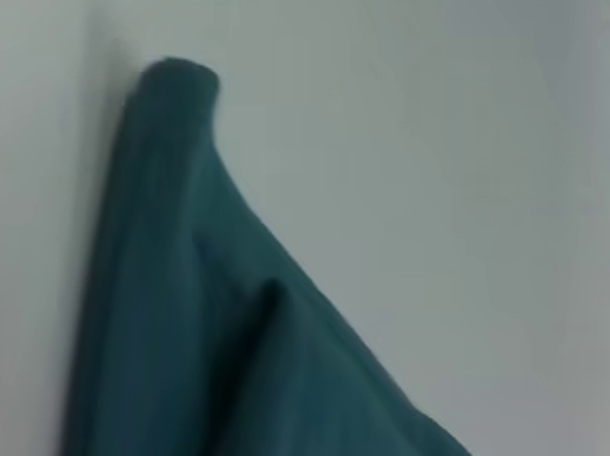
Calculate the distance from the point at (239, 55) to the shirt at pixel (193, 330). about 87 mm
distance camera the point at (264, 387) about 232 mm
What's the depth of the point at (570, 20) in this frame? about 806 mm
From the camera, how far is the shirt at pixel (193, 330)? about 221 mm
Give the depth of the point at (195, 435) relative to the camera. about 219 mm
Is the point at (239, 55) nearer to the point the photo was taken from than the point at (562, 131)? yes
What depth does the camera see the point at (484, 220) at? about 480 mm
